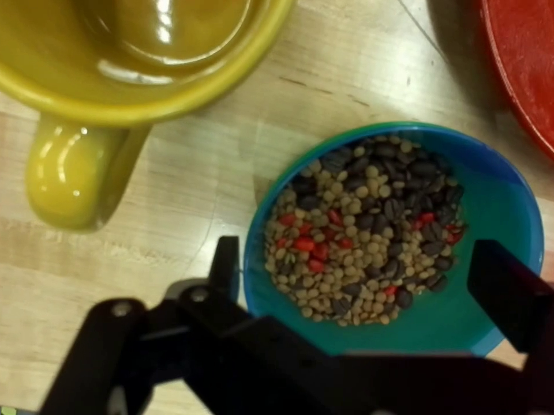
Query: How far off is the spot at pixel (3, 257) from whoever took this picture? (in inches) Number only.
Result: 8.6
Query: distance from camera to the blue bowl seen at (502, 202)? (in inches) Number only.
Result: 7.4
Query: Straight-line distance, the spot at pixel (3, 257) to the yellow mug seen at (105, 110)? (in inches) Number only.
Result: 6.4
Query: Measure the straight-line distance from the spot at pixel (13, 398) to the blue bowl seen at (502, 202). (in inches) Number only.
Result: 11.3
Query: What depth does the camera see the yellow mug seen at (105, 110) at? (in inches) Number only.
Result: 3.9
